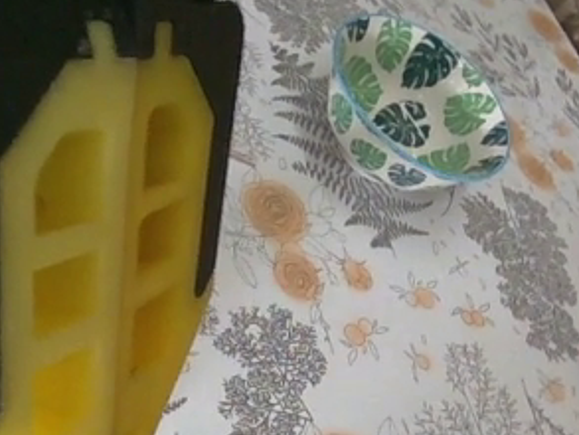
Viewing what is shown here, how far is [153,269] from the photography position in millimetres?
95

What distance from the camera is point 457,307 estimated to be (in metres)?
0.455

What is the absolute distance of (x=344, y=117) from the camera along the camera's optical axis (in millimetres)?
435

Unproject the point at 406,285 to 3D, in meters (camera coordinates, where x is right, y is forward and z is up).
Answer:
(0.065, 0.443, -0.039)

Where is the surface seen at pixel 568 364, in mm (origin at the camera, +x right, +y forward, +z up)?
(166, 472, -89)

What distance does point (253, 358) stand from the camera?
363 mm

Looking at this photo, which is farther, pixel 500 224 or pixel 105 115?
pixel 500 224

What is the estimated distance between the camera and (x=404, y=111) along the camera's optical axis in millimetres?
512

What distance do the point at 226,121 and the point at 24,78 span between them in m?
0.040

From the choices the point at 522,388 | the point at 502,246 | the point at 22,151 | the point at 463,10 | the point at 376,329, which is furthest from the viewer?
the point at 463,10

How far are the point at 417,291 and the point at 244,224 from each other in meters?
0.110

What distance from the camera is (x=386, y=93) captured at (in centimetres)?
51.1

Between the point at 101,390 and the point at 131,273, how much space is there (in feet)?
0.045

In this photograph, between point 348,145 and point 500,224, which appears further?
point 500,224

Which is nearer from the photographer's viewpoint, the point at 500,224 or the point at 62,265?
the point at 62,265

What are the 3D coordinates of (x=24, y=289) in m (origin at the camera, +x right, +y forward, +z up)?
(-0.024, 0.069, -0.007)

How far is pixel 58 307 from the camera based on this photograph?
0.081 meters

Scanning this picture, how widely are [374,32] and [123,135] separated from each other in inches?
16.76

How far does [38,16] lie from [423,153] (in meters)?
0.448

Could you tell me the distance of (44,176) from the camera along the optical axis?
7.8 centimetres

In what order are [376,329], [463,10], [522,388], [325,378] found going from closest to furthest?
[325,378] → [376,329] → [522,388] → [463,10]

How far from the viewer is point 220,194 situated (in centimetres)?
10.5
